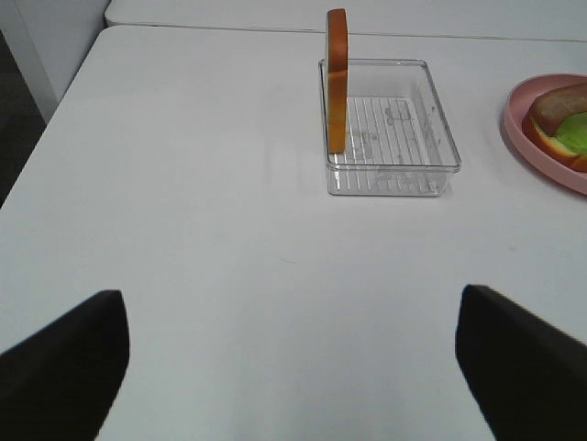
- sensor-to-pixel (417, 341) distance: 37.5 centimeters
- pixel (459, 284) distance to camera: 41.3 centimeters
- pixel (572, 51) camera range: 67.8 centimeters
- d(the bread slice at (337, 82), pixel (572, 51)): 44.7 centimeters
